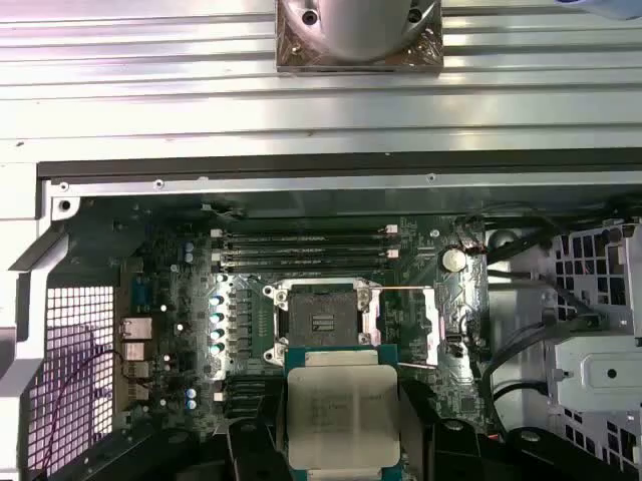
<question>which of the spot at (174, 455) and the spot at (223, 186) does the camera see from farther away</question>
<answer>the spot at (223, 186)</answer>
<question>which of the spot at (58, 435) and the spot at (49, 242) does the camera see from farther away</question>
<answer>the spot at (58, 435)</answer>
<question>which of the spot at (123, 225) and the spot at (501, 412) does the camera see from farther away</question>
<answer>the spot at (501, 412)</answer>
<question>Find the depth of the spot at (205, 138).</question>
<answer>380 mm</answer>
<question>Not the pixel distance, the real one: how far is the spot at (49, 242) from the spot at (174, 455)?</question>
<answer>163 mm</answer>
